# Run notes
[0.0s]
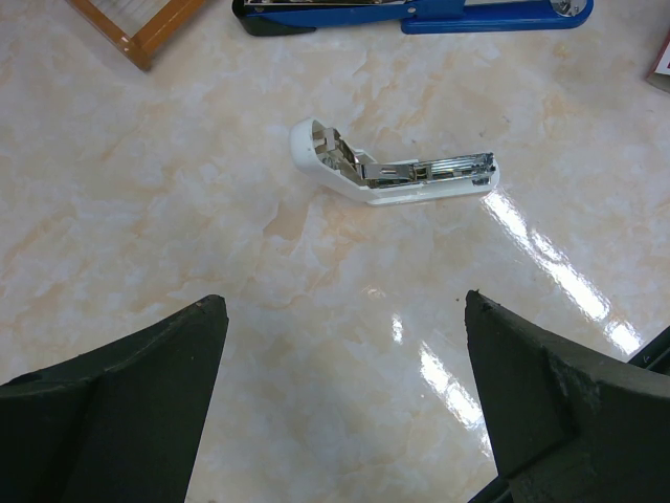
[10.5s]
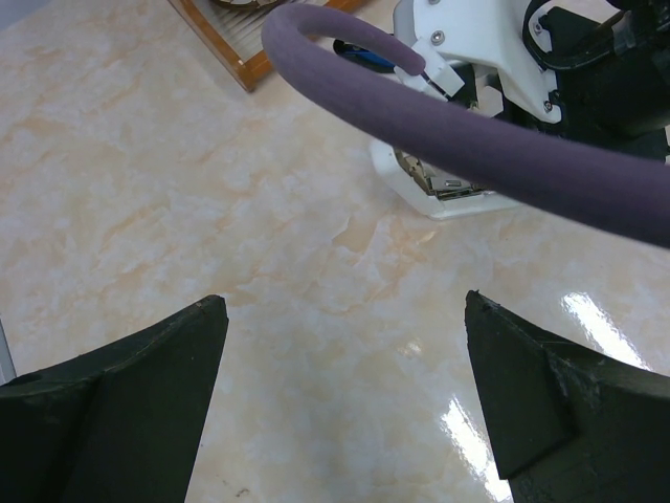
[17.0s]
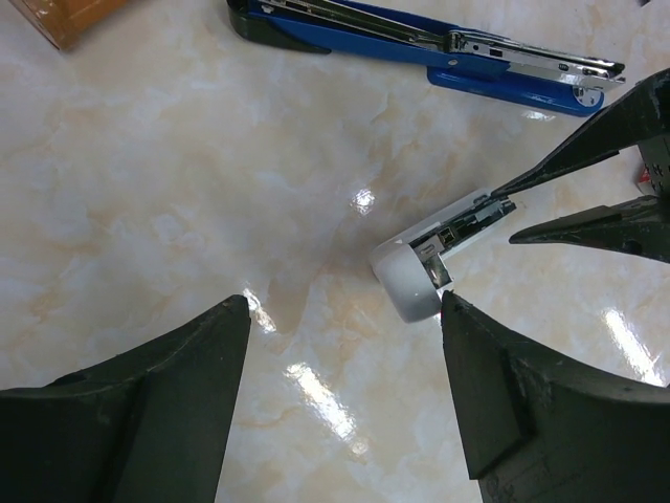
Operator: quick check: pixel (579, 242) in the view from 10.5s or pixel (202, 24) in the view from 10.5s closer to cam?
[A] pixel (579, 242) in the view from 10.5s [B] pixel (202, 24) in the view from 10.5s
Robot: A
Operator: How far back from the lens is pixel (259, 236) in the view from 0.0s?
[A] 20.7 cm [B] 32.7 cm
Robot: B
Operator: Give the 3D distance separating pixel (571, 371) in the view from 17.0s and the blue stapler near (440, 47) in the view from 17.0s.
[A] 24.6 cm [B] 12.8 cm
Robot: A
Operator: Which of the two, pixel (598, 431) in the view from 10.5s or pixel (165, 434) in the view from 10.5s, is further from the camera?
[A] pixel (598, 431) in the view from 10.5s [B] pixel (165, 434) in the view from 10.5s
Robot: B
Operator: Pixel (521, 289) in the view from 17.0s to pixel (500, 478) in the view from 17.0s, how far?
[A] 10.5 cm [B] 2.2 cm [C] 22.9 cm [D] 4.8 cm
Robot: C
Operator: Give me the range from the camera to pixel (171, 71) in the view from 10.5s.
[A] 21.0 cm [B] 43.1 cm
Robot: B
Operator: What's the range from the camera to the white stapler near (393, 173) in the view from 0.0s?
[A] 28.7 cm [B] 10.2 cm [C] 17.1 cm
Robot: A
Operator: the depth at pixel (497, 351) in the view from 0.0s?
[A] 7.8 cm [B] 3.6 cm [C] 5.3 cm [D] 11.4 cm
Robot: D
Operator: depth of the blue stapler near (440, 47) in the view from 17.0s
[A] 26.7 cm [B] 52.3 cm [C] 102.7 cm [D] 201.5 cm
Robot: A
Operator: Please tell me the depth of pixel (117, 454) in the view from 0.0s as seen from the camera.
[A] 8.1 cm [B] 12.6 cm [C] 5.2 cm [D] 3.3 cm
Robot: A
